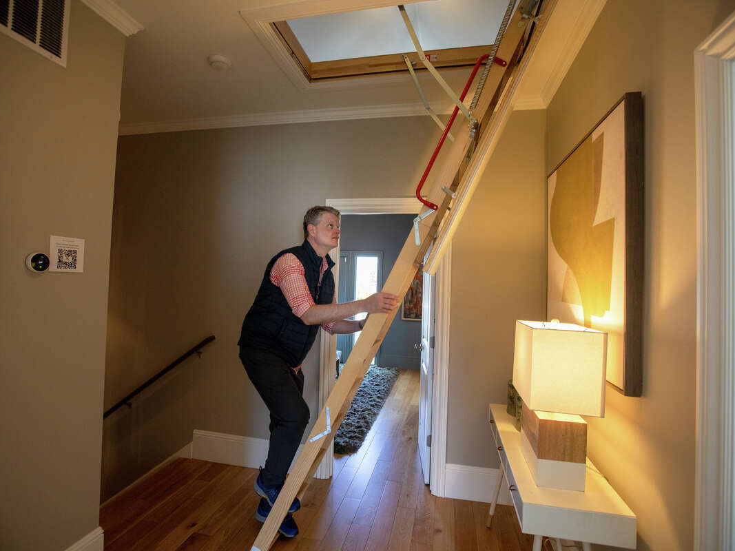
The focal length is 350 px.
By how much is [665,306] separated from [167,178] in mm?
3341

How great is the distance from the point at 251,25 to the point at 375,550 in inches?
110

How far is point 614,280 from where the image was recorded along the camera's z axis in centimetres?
126

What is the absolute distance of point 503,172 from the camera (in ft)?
7.76

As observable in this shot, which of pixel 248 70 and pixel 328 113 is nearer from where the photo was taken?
pixel 248 70

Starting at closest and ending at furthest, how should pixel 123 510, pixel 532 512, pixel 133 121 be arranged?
pixel 532 512, pixel 123 510, pixel 133 121

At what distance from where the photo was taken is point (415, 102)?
8.05 ft

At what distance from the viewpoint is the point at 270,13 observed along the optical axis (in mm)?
1738

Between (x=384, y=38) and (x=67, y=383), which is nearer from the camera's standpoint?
(x=67, y=383)

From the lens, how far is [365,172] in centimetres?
260

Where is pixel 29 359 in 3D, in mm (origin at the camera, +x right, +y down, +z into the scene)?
(-1420, 355, 1482)

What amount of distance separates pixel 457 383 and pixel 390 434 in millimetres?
1356

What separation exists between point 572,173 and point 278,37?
1.71 m

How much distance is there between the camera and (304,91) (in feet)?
7.92

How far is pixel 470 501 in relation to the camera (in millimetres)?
2326

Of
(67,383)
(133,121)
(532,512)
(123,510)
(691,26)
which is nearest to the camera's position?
(691,26)

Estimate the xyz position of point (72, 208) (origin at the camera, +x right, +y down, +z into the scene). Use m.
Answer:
(-1.36, -0.31, 1.62)

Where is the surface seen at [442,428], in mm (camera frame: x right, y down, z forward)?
(514, 1048, 2392)

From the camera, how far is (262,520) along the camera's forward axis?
201 cm

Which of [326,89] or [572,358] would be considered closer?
[572,358]

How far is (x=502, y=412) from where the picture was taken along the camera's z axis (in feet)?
6.64

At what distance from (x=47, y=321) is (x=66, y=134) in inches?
33.0

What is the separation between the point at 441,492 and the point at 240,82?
120 inches
